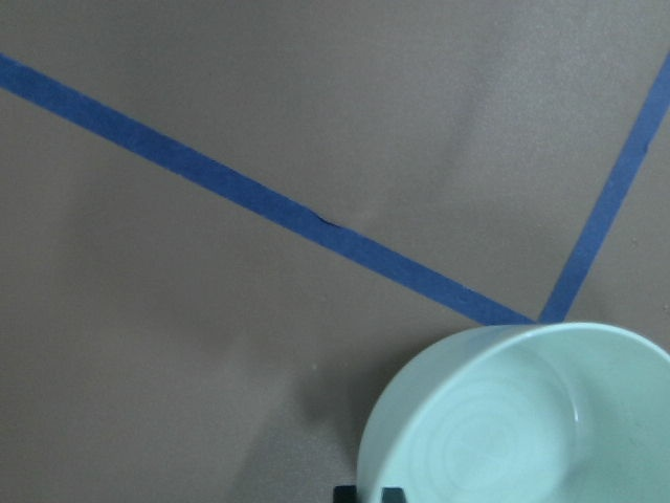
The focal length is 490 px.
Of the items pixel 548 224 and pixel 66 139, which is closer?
pixel 66 139

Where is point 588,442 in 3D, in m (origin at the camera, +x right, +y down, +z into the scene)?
(0.099, 0.074, 0.190)

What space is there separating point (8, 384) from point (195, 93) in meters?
0.118

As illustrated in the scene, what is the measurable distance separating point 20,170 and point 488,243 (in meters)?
0.163

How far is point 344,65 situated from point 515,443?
0.156 m

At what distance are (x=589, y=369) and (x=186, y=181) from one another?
0.158 m

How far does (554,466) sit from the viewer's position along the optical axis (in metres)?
0.193

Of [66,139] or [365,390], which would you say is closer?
[66,139]

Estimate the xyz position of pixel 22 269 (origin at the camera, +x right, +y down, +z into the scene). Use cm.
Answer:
(-10.5, 0.5, 16.3)

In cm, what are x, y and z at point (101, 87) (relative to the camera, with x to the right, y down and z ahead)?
(-7.7, -5.4, 15.9)

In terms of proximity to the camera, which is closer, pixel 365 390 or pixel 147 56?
pixel 147 56

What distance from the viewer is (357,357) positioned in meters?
0.179

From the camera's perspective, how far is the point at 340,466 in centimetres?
18.3

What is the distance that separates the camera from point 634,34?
0.176 meters

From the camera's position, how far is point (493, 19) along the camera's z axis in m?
0.170

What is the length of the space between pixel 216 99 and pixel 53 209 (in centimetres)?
6.5

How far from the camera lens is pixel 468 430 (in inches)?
7.30

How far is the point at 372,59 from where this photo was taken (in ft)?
0.548

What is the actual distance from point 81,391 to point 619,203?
0.681 ft

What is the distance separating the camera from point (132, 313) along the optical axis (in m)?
0.168

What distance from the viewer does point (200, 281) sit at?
6.68 inches
